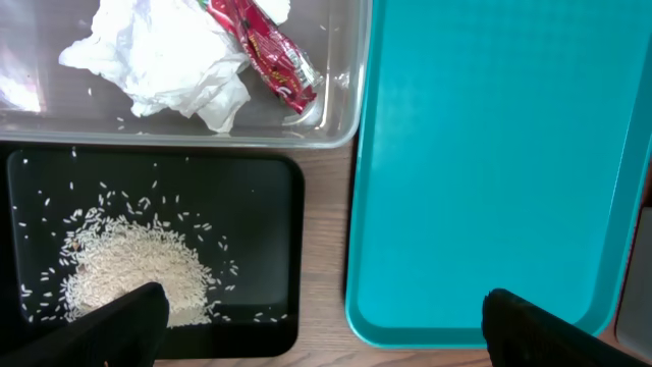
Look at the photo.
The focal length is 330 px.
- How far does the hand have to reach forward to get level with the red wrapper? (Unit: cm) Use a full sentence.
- Measured along the approach axis, the fingertips are short of the red wrapper by 20.9cm.
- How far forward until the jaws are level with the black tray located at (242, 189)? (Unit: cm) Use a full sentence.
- In the gripper's forward direction, the gap from the tips to the black tray located at (242, 189) measures 20.7cm.
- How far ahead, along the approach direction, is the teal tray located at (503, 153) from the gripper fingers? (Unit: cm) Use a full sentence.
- Along where the gripper points, the separation between its tips and the teal tray located at (503, 153) is 24.3cm.
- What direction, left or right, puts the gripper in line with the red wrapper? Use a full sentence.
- The side of the gripper that the red wrapper is on is the left.
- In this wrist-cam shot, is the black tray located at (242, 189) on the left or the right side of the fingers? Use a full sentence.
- To grasp the black tray located at (242, 189), the jaws have to slide left.
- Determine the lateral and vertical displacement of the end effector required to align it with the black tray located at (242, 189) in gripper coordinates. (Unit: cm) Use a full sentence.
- Aligning the claw with the black tray located at (242, 189) in the gripper's own frame takes 7.9cm to the left and 6.9cm down.
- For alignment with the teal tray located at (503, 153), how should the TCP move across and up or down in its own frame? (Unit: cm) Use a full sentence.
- To line the gripper up with the teal tray located at (503, 153) in its own frame, it should move 17.9cm to the right and 4.6cm down.
